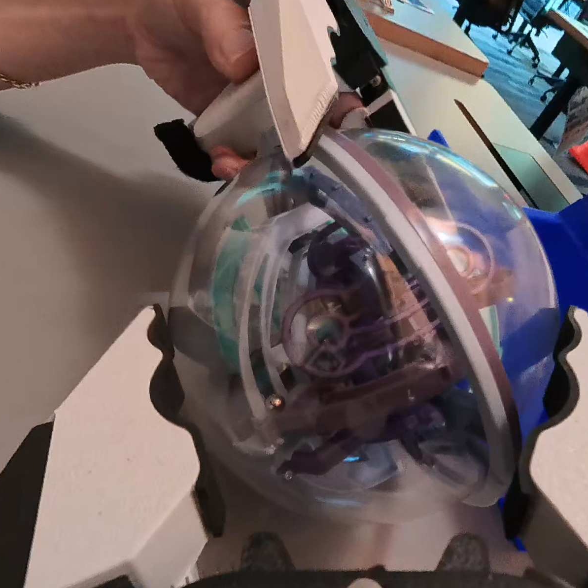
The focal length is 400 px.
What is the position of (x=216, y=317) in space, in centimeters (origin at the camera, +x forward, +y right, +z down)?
(12.5, -2.2, 0.8)

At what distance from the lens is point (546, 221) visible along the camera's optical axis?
14.89 inches

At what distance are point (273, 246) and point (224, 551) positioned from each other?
0.141 meters

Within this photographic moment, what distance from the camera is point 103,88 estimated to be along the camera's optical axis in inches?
14.54

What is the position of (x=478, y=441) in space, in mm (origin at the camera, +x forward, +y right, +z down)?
(98, 51, 40)

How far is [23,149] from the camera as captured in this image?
0.300 metres

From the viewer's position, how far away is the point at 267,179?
5.11 inches

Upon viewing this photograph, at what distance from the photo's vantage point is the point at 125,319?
0.238 meters

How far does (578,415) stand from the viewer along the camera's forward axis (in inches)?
2.78

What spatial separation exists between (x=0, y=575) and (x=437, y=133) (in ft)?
0.994

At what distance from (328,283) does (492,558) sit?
0.664 feet

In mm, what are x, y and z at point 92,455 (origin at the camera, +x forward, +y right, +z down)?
(78, -36, 30)

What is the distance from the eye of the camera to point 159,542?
0.206 feet

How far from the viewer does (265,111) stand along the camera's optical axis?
0.150m

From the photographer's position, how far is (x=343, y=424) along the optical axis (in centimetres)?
10.7
